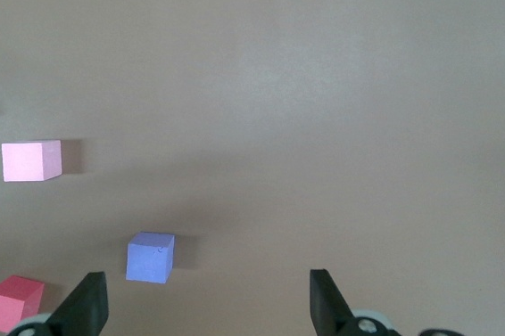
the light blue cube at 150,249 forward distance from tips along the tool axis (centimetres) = 35
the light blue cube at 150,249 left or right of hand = left
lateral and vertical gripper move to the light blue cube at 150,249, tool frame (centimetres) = 11 to the left, then 14 down
